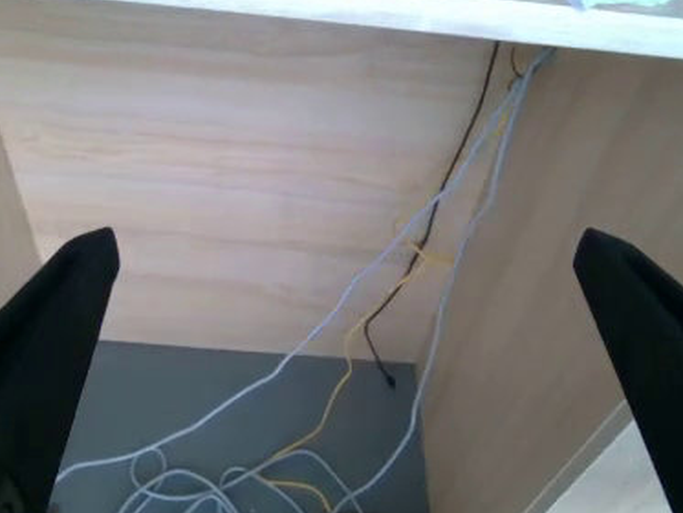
Compute the norm of the vector from point [255, 151] to point [59, 187]. Measure in m. Return JSON.
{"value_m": 0.35}
How far does point [608, 480] lie from the point of view of this shot, in m? Return JSON.
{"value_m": 0.66}
Depth-wise, how much farther is point [215, 389] than point [37, 17], in m? Return JSON.
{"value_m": 0.44}
